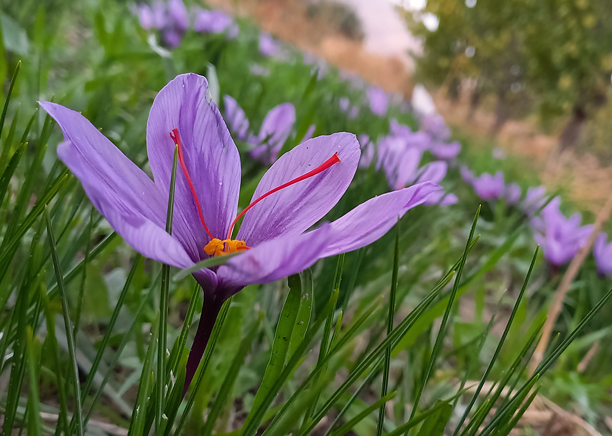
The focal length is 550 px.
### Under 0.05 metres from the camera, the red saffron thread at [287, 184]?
No

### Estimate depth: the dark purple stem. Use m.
0.095

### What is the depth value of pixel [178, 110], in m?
0.103

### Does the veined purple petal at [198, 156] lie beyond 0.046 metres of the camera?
Yes

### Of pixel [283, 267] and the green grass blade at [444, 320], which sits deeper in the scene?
green grass blade at [444, 320]

